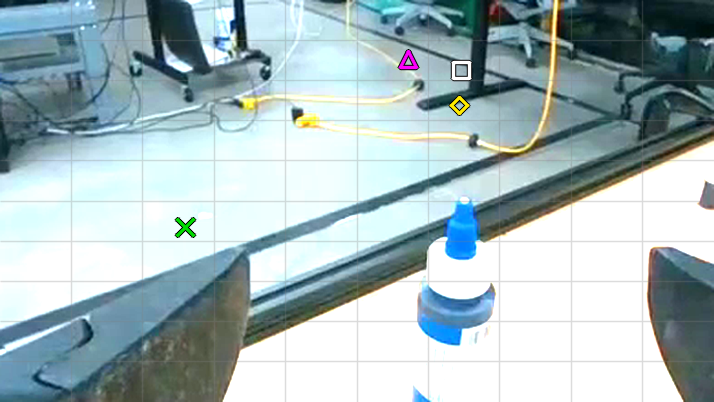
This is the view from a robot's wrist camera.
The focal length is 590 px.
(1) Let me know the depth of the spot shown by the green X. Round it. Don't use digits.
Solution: One hundred ninety-seven centimetres.
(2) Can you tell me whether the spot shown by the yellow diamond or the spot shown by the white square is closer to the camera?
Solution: The spot shown by the yellow diamond.
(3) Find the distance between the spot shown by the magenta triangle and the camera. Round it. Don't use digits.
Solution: Three hundred fifty-eight centimetres.
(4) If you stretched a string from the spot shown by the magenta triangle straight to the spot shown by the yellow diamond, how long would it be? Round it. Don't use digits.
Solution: Seventy-eight centimetres.
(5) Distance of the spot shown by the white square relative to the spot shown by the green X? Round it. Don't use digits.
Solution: Two hundred two centimetres.
